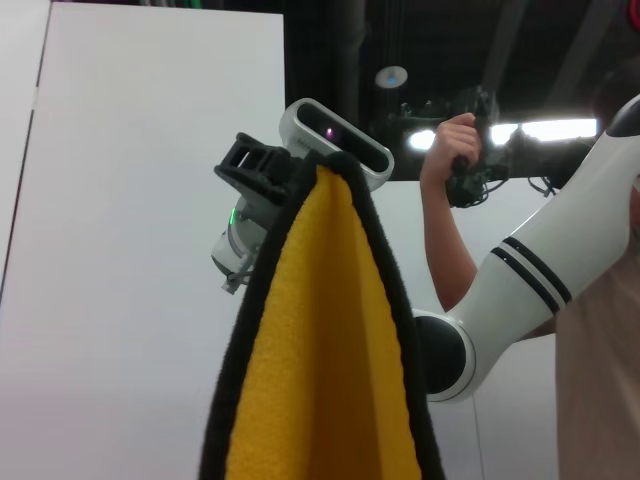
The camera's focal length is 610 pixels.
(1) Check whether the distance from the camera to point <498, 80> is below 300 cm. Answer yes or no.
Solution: No
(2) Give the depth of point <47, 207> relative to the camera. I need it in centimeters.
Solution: 86.1
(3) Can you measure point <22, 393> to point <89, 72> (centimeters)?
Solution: 48.9
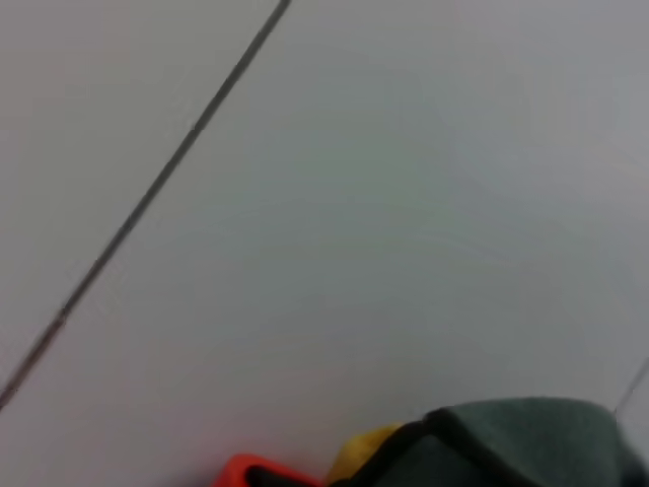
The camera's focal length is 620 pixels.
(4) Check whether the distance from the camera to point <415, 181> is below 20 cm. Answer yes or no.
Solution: No
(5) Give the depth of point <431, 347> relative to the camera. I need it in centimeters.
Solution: 39.0
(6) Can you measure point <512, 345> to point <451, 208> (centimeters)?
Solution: 10.4
